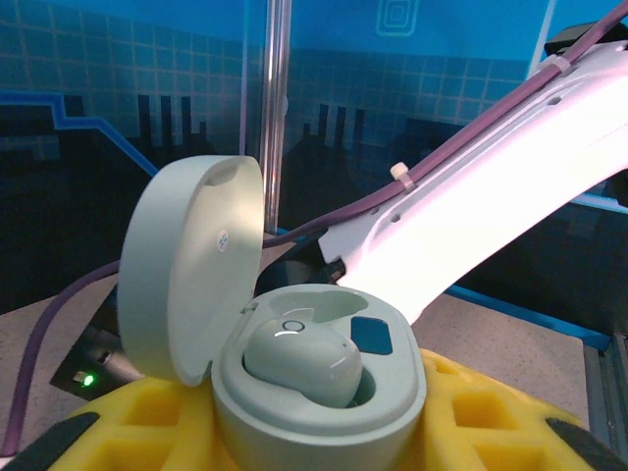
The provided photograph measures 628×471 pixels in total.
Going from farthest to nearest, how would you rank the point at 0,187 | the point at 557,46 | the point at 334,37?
1. the point at 334,37
2. the point at 0,187
3. the point at 557,46

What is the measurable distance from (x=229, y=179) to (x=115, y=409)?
0.161 ft

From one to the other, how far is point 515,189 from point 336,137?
0.665 m

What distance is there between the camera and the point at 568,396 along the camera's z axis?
474mm

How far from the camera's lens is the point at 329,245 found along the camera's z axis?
0.211 meters

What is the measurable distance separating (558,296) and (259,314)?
727 millimetres

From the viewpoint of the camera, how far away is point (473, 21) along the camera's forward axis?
629 mm

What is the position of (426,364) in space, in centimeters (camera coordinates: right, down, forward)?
(2.3, 2.6, 7.7)

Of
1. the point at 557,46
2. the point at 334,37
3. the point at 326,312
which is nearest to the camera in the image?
the point at 326,312

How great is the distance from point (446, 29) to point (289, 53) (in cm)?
33.3

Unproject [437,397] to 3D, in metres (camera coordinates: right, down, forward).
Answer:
(0.021, 0.028, 0.066)

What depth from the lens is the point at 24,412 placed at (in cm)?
20.3

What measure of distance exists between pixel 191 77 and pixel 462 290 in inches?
25.57

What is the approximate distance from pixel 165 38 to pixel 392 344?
703mm

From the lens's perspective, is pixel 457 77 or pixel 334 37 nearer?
pixel 457 77

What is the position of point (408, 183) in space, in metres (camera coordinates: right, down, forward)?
(0.050, -0.027, 0.201)

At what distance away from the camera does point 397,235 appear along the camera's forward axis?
0.607ft

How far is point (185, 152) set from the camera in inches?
28.55

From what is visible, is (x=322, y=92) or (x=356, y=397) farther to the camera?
(x=322, y=92)

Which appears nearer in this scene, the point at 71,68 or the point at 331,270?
the point at 331,270

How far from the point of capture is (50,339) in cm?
49.0

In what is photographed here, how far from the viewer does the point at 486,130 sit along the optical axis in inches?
7.91

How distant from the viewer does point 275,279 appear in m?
0.226
